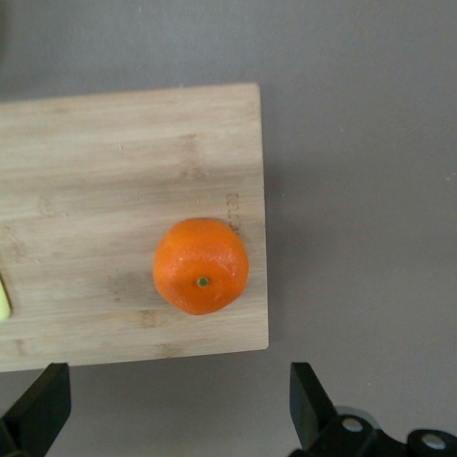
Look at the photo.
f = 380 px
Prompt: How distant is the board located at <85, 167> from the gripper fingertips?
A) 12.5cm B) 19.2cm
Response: B

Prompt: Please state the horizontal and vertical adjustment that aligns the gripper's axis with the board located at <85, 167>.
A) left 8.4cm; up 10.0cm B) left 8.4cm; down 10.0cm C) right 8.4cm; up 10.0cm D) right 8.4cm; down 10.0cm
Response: A

